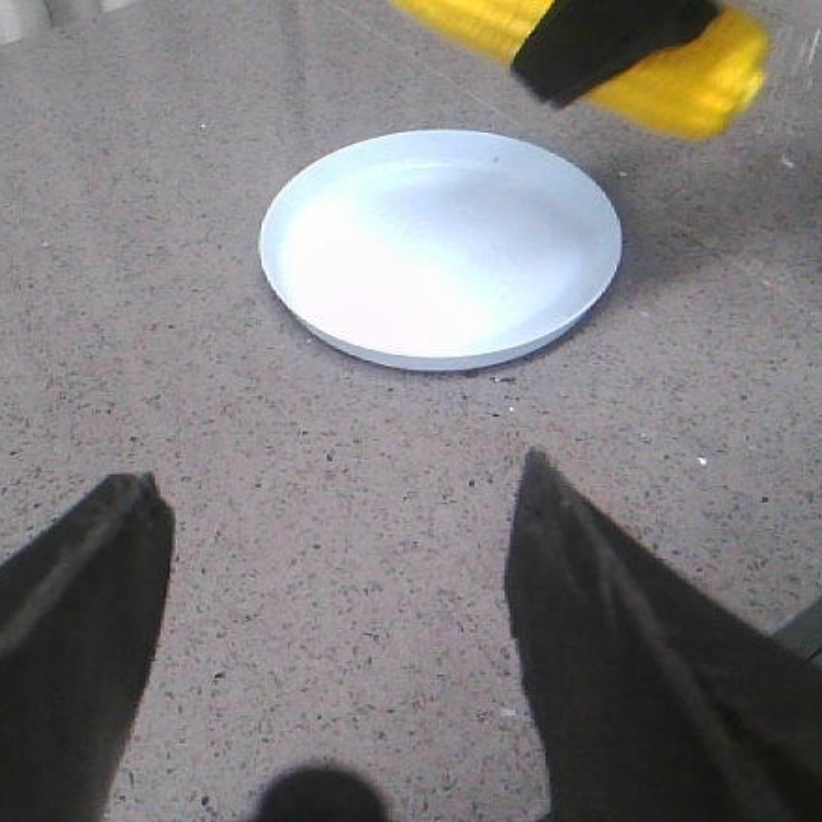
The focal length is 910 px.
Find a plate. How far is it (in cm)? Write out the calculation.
Position in the image: (432, 251)
Opposite edges: (260, 250), (619, 250)
Size in pixels = 619 - 260 = 359 px
Actual size ≈ 17.9 cm
Depth = focal length × actual size / size in pixels = 910 × 17.9 / 359 = 45.4 cm
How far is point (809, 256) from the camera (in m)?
0.463
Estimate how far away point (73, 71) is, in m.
0.660
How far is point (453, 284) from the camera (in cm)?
46.1
